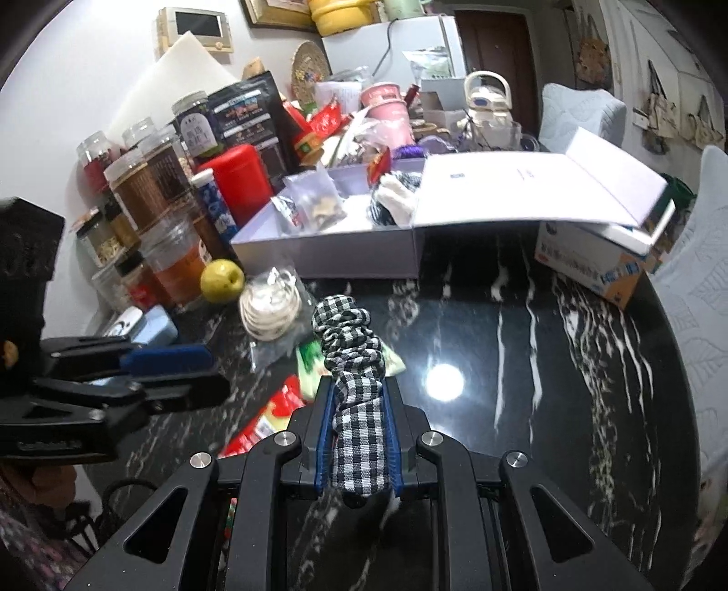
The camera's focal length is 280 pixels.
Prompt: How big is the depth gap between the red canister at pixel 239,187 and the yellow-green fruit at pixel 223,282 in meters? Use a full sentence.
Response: The additional distance from the camera to the red canister at pixel 239,187, beyond the yellow-green fruit at pixel 223,282, is 0.066 m.

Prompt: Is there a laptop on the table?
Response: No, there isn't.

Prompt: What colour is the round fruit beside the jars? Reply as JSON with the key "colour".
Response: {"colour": "yellow-green"}

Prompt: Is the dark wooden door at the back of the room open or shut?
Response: The door looks shut.

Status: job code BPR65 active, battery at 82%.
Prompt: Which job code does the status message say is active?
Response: BPR65

